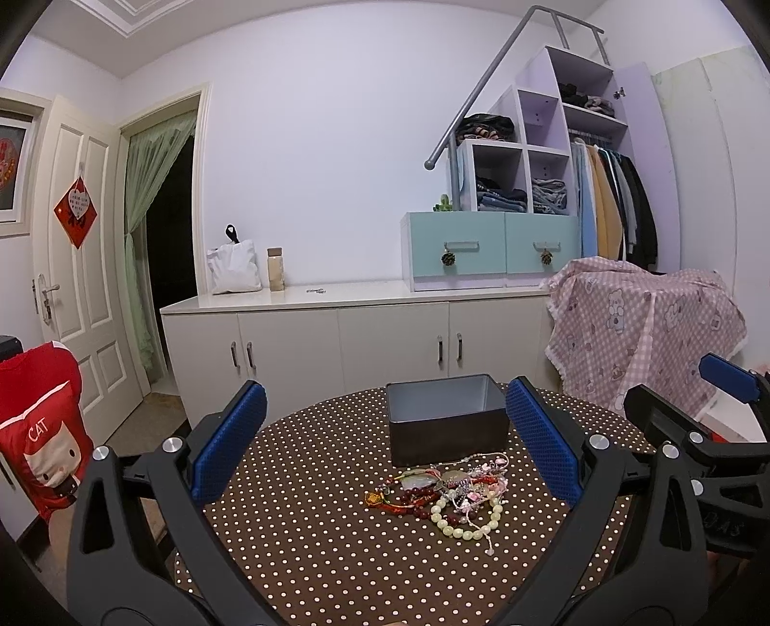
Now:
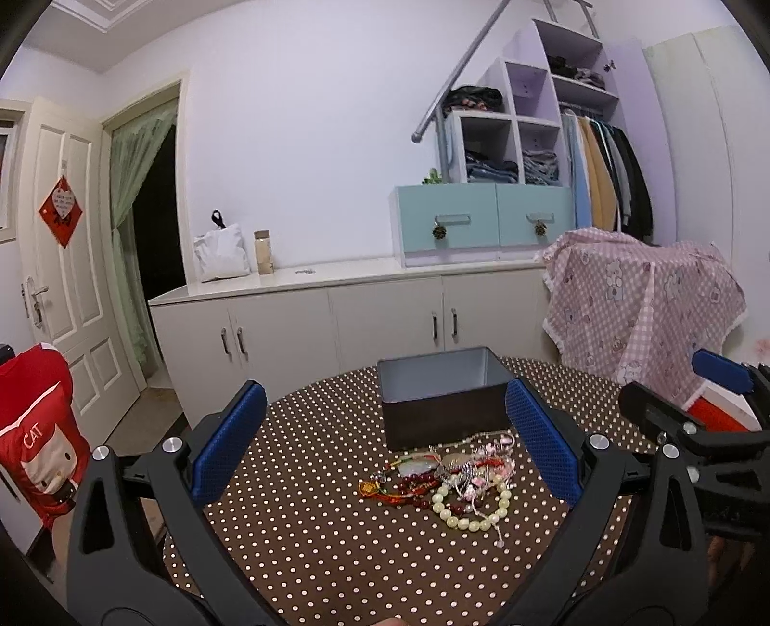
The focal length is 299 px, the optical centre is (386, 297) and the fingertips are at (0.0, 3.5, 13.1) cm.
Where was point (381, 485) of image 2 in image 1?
[385, 497]
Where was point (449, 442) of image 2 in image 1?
[449, 461]
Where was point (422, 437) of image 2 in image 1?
[424, 455]
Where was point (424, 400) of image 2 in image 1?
[427, 421]
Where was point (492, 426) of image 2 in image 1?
[489, 448]
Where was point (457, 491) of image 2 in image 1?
[454, 504]
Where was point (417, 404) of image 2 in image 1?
[421, 425]
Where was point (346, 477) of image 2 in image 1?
[353, 488]
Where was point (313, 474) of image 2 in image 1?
[322, 484]
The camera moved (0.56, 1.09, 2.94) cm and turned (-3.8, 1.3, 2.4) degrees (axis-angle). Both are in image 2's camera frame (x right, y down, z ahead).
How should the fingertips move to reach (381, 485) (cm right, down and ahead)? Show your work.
Same point in image 1: (385, 497)
Lens distortion: too large to triangulate
Depth by eye: about 23.7 cm
Right of the camera: about -0.5 cm
Down from the camera: about 17.5 cm
Offset = (right, down, depth) - fingertips = (-0.5, 17.5, 23.7) - (0.0, 3.5, 13.1) = (-0.5, 14.0, 10.6) cm
If I closed now, would that point be between the fingertips? no
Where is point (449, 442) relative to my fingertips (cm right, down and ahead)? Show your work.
Same point in image 1: (449, 461)
Lens distortion: too large to triangulate
Depth by eye: about 29.0 cm
Right of the camera: about 6.8 cm
Down from the camera: about 15.7 cm
Offset = (right, down, depth) - fingertips = (6.8, 15.7, 29.0) - (0.0, 3.5, 13.1) = (6.8, 12.2, 15.9) cm
If I closed now, would that point be between the fingertips? no
